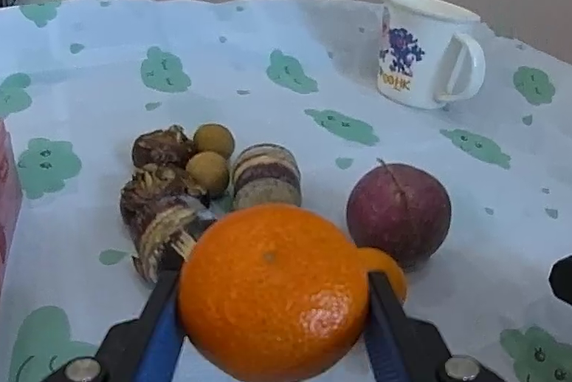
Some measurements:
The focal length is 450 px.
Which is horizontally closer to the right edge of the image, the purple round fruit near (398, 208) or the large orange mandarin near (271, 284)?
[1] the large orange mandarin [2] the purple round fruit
[2]
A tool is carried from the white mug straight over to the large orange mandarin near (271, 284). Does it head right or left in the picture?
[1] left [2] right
[1]
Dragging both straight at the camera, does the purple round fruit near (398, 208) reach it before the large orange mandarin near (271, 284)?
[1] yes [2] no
[2]
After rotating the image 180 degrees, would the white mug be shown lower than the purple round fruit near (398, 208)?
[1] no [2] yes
[2]
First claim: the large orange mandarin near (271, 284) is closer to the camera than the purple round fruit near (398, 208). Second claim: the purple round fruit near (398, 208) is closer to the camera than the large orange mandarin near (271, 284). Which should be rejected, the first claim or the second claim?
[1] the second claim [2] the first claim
[1]
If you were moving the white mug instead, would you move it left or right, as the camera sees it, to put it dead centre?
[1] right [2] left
[2]
